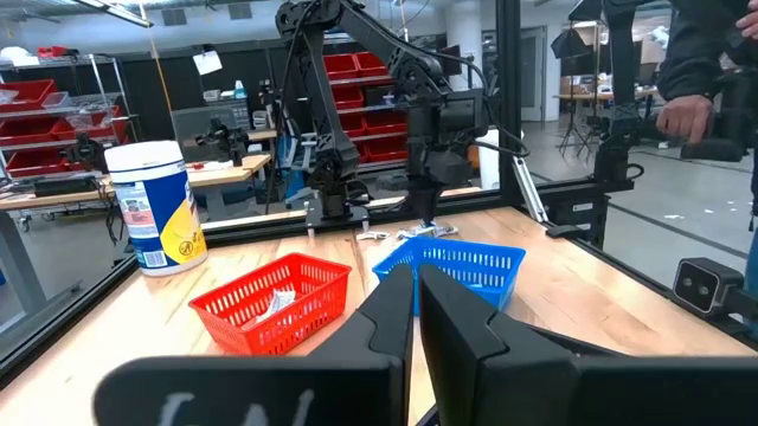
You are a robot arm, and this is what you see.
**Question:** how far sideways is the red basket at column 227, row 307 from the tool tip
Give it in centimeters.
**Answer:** left: 19.1 centimeters

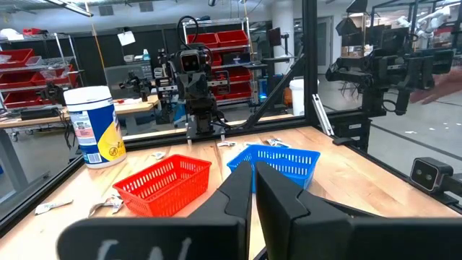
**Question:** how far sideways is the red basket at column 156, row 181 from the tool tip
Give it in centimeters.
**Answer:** left: 16.8 centimeters

